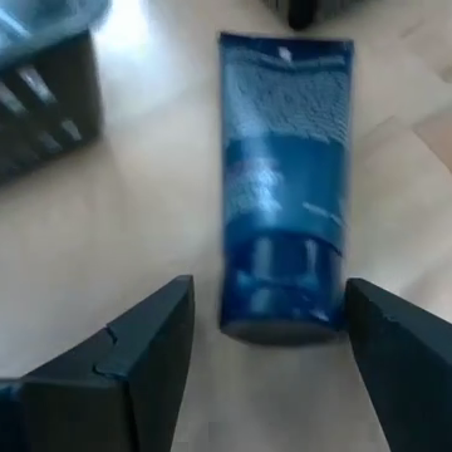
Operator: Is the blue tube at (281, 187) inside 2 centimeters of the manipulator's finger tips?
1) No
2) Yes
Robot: 1
